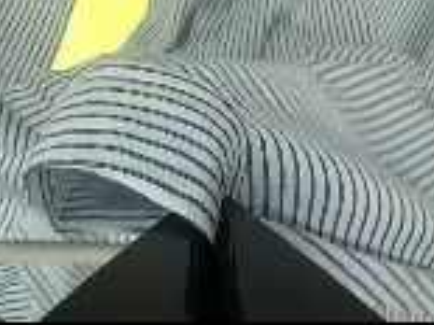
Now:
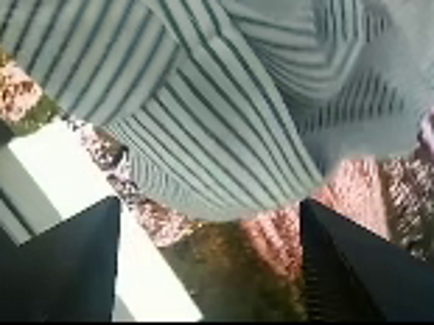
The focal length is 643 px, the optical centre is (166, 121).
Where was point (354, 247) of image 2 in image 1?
on the gripper
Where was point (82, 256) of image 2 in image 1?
on the gripper
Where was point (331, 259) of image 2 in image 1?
on the gripper
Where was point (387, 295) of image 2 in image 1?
on the gripper
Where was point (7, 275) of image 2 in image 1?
on the gripper
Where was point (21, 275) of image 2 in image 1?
on the gripper
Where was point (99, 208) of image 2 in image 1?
on the gripper
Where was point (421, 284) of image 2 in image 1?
on the gripper
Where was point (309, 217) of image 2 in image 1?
on the gripper
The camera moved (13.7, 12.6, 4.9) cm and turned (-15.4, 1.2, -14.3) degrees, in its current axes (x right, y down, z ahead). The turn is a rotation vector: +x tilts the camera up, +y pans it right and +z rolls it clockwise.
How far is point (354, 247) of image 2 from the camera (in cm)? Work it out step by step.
Match in image 1: it moves with the camera, so can't triangulate
Estimated depth ≈ 13.2 cm
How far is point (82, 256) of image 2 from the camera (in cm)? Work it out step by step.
Match in image 1: it moves with the camera, so can't triangulate
Estimated depth ≈ 13.3 cm
